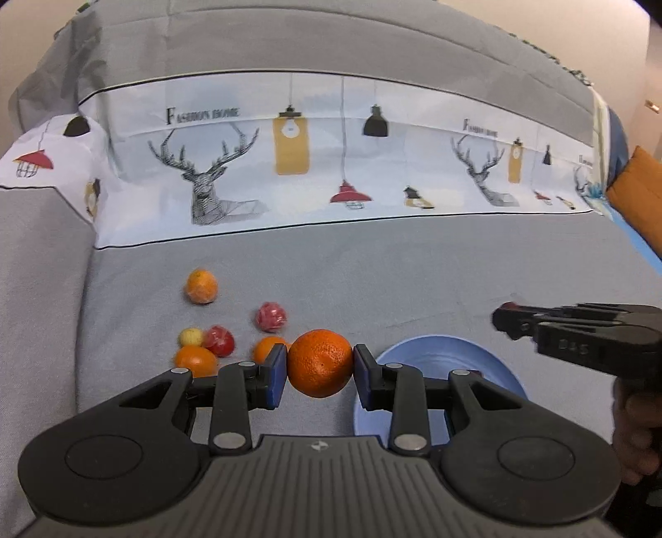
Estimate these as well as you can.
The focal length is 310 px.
So which is further, the surface at column 466, row 315 or the blue plate at column 435, row 351?
The surface at column 466, row 315.
Checking: how far is the surface at column 466, row 315 from the surface at column 178, row 235, in centimetres? No need to be exact.
About 42 cm.
Guess how far the surface at column 474, row 146 is from the lens. Answer in centimetres. No need to be exact.
About 63 cm.
Work out how far the blue plate at column 435, row 351 is from the surface at column 399, row 222. Answer in centimetres. No need to be exact.
About 26 cm.
depth of the surface at column 178, row 235
Answer in centimetres. No need to be exact.
About 42 cm.
How far is the surface at column 399, row 222 from where the picture was taken, in centimetres? No need to be exact.
About 51 cm.
